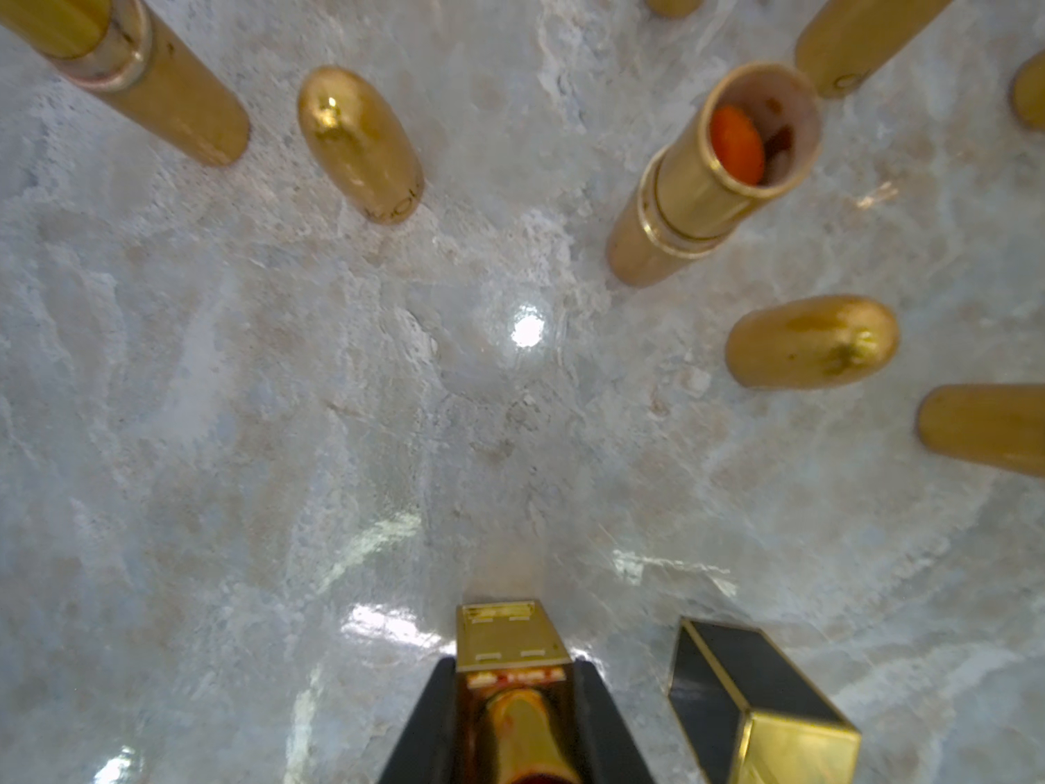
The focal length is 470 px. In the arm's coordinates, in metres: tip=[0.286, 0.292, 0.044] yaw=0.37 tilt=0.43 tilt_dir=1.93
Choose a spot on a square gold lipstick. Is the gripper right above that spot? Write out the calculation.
Square gold lipstick: at (512, 721)
Going straight down, the gripper lands at: (525, 683)
Offset right in the image ≈ -0.002 m
Offset up in the image ≈ 0.007 m (measured parallel to the ground, though from here the point appears below the landing spot)
Image right, in the arm's axes = (cos(yaw), sin(yaw)) = (cos(0.37), sin(0.37)) = (0.932, 0.362)
Image up, in the arm's axes = (-sin(yaw), cos(yaw)) = (-0.362, 0.932)
Move = offset right × image right + offset up × image up = -0.002 × (0.932, 0.362) + 0.007 × (-0.362, 0.932) = (-0.004, 0.006) m
Goal = tip + move = (0.286, 0.292) + (-0.004, 0.006) = (0.282, 0.298) m
Length of the move = √((-0.004)² + 0.006²) = 0.007 m
Lined up (within 0.02 m)? 0.007 < 0.02, so yes
